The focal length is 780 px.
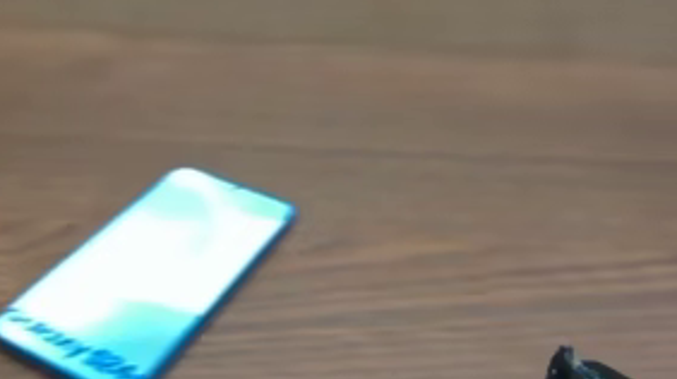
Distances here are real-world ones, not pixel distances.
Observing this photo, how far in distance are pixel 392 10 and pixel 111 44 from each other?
0.728ft

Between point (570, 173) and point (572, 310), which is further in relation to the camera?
point (570, 173)

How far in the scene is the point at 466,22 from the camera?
0.641 metres

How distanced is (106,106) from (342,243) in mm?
189

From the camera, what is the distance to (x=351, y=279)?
1.279ft

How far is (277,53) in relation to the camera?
1.954ft

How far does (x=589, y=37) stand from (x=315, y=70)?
23.3cm

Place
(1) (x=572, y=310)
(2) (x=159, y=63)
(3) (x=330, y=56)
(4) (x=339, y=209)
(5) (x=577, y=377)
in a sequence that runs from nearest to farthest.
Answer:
(5) (x=577, y=377) → (1) (x=572, y=310) → (4) (x=339, y=209) → (2) (x=159, y=63) → (3) (x=330, y=56)

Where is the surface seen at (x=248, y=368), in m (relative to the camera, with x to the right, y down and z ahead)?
(-0.038, 0.074, 0.332)

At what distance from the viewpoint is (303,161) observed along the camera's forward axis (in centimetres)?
47.1

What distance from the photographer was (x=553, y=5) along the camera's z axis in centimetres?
64.5

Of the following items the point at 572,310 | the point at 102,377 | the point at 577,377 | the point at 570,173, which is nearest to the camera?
the point at 577,377

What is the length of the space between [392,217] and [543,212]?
0.288 feet

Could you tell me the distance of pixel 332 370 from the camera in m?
0.339

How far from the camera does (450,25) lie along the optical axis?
25.18 inches

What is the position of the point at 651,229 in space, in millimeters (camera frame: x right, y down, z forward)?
(166, 20, 468)

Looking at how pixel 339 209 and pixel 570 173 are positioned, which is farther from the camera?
pixel 570 173

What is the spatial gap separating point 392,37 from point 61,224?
34.1cm

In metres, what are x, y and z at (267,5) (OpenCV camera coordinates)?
(-0.056, -0.144, 0.606)

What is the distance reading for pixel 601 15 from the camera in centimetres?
65.5

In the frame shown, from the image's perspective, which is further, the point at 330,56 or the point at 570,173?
the point at 330,56

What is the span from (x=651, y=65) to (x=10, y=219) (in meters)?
0.512

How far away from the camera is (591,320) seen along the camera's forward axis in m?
0.395
